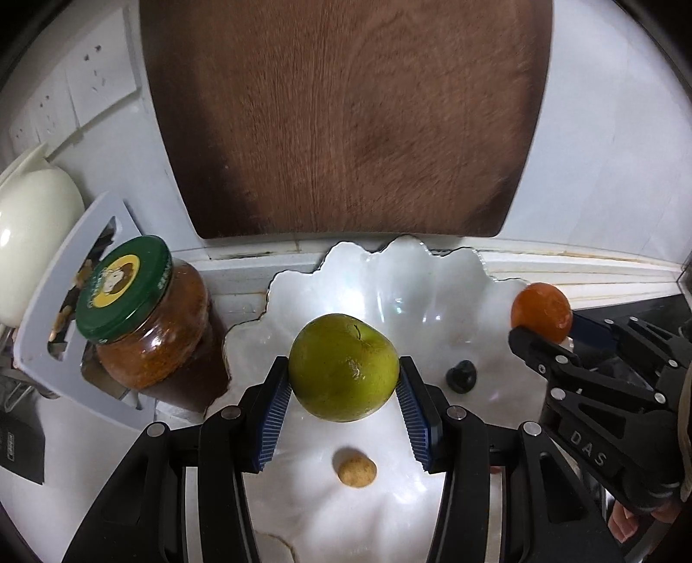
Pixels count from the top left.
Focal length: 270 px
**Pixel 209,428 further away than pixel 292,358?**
no

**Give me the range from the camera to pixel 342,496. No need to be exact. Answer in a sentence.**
The distance from the camera to pixel 342,496 comes out to 156 mm.

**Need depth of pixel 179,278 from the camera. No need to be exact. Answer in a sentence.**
The depth of pixel 179,278 is 148 mm.

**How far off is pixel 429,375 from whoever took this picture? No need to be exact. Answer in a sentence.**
From the lens, pixel 429,375 is about 219 mm away.

